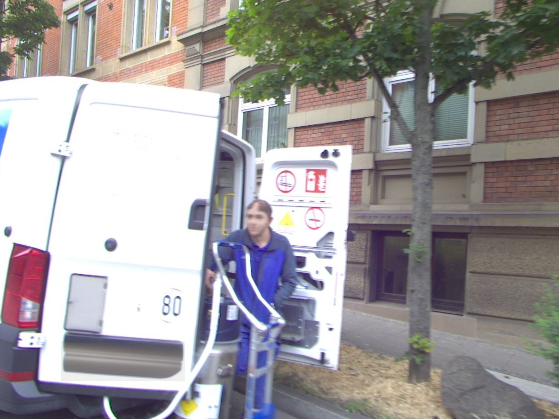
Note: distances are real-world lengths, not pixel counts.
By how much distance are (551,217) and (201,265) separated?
17.3 ft

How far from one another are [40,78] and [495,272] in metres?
6.02

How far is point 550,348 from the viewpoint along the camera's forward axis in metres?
5.52

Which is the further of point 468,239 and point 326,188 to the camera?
point 468,239

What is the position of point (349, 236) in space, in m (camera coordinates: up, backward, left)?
(-0.21, -3.41, -0.57)

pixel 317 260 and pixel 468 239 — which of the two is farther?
pixel 468 239

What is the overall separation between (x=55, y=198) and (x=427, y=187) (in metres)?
3.03

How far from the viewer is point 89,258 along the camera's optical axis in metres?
2.44

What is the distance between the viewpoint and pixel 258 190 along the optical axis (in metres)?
3.81

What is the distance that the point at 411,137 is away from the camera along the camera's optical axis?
13.3ft

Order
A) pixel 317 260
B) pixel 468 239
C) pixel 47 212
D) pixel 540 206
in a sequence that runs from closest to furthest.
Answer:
pixel 47 212, pixel 317 260, pixel 540 206, pixel 468 239

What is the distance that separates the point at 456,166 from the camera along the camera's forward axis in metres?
6.89

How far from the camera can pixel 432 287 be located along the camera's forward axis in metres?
3.90

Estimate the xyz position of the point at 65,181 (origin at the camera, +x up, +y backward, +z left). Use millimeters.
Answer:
(150, -2519, 1200)

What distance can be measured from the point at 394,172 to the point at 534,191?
7.58ft

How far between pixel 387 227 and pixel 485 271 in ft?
5.77

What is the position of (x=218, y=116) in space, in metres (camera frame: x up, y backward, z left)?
(0.53, -2.60, 0.35)

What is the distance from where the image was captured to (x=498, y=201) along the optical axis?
632 centimetres

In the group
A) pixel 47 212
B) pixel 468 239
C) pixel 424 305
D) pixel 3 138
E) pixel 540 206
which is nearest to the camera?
pixel 47 212

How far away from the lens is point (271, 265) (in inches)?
122

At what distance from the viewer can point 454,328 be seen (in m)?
6.40

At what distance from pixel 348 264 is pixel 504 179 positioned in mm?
4189
